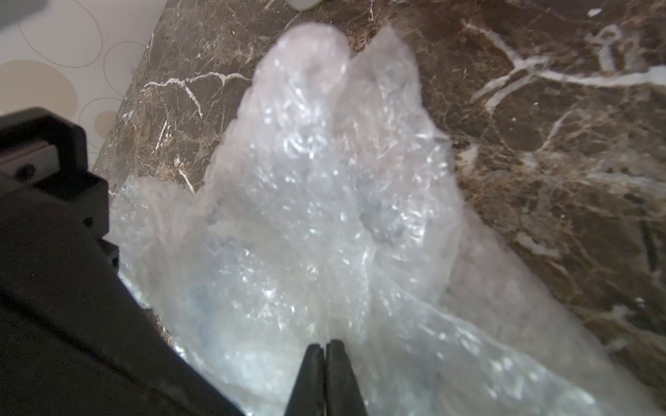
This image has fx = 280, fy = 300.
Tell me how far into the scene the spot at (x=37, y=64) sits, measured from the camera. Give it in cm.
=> Approximately 44.1 cm.
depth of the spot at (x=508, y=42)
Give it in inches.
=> Approximately 5.6 in.
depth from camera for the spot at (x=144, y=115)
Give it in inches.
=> Approximately 15.9 in.
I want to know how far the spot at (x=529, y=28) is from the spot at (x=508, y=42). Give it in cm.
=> Approximately 1.0 cm.
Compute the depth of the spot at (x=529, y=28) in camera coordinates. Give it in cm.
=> Approximately 13.8 cm.
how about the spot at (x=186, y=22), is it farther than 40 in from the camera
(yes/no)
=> No.
